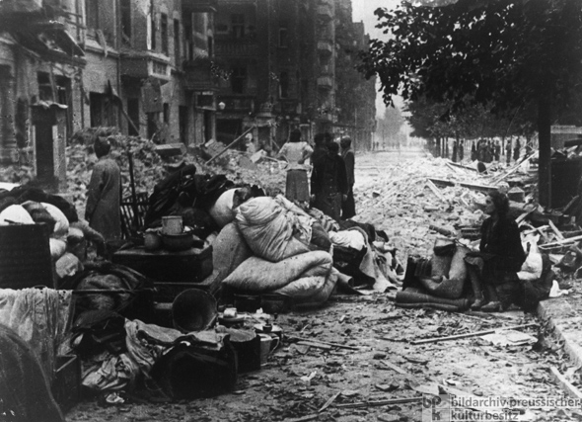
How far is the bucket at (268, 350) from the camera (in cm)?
616.8
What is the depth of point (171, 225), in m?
7.090
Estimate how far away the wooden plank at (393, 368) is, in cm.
601.4
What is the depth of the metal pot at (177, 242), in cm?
704.7
